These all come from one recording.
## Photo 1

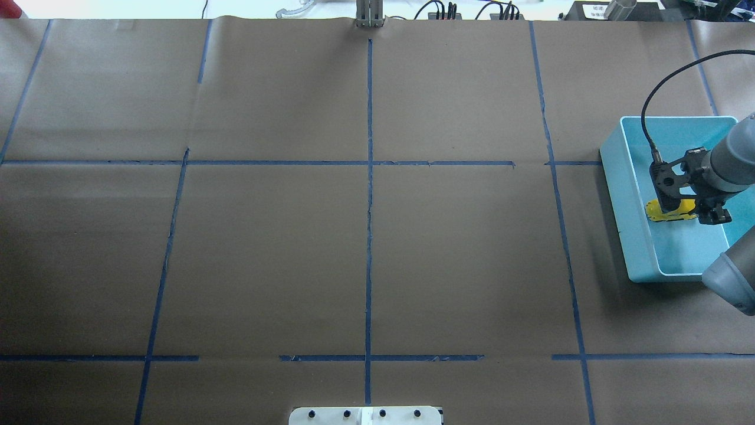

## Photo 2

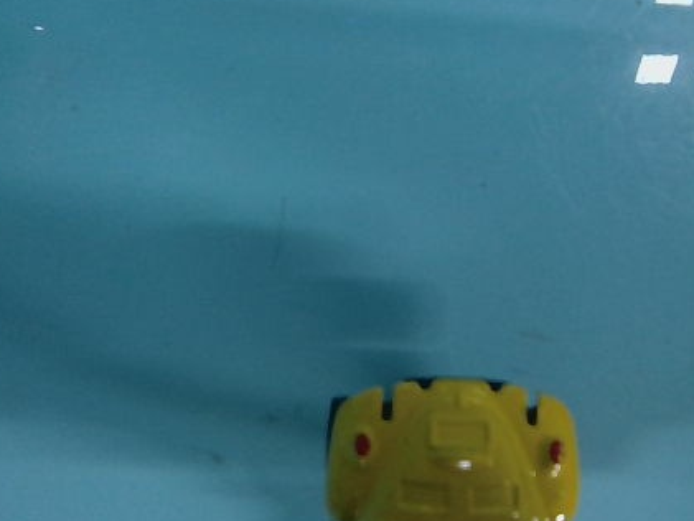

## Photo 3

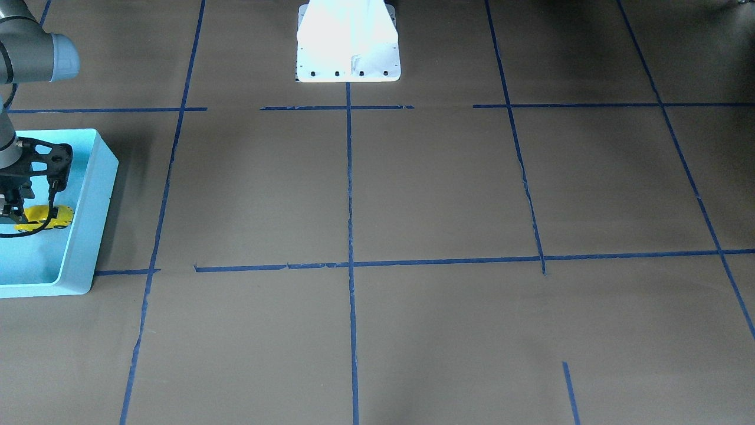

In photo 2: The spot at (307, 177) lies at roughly 18 centimetres from the camera.
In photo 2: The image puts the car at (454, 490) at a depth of 13 centimetres.
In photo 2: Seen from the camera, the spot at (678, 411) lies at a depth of 21 centimetres.
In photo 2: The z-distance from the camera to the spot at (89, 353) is 20 centimetres.
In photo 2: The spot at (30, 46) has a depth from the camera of 16 centimetres.
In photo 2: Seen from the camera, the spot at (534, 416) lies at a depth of 15 centimetres.
